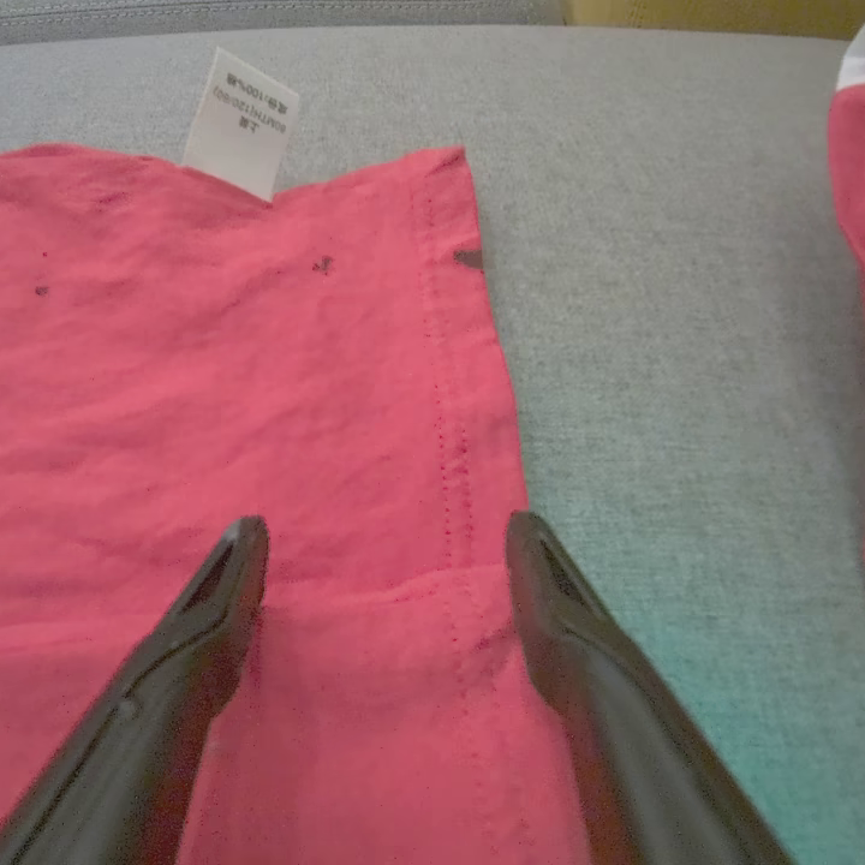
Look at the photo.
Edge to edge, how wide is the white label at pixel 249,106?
About 2.6cm.
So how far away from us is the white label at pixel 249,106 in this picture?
It's 16.6cm away.
